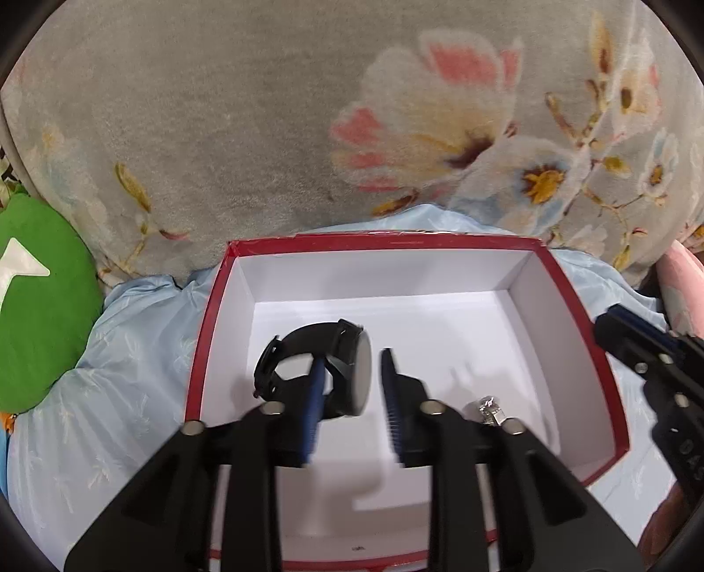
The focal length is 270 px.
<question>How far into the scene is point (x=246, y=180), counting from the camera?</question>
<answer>0.236 m</answer>
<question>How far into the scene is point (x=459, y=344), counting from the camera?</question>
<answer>0.262 m</answer>
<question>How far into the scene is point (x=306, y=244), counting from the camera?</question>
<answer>0.234 m</answer>
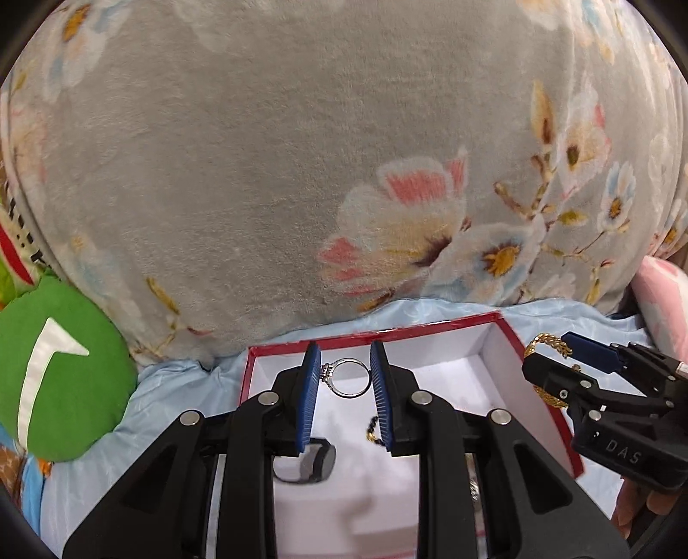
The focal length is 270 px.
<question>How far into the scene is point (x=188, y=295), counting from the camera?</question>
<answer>0.297 m</answer>
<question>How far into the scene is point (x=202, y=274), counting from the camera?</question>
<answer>0.283 m</answer>
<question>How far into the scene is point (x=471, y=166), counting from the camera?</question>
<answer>0.242 m</answer>
